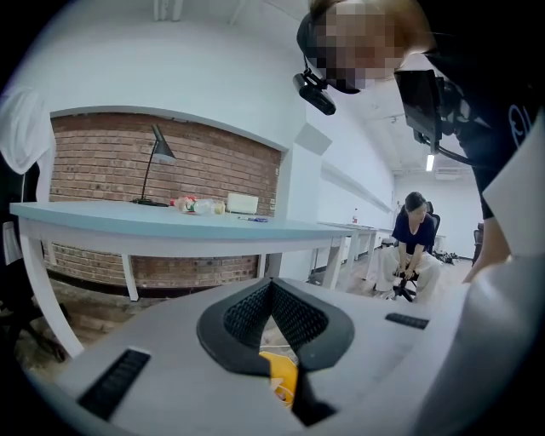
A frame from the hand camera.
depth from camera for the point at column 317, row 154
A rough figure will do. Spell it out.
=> One hundred twenty-four centimetres.
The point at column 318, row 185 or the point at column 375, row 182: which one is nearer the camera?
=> The point at column 318, row 185.
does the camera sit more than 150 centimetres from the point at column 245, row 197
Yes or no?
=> No.
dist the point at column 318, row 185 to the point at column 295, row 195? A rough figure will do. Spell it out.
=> Thirty-two centimetres.
